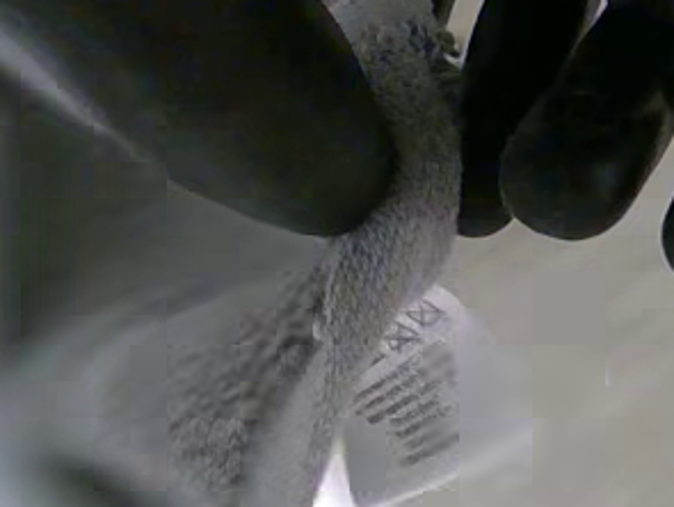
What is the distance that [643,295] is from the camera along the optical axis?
487 millimetres

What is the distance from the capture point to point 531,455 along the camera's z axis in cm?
50.5

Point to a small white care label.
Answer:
(414,400)

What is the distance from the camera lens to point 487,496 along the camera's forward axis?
51.3 cm

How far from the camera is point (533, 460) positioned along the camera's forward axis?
0.504 m

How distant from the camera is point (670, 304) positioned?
1.571 ft

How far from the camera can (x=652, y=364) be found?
479mm

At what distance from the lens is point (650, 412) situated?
0.476 meters

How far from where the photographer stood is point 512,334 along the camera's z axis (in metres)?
0.519
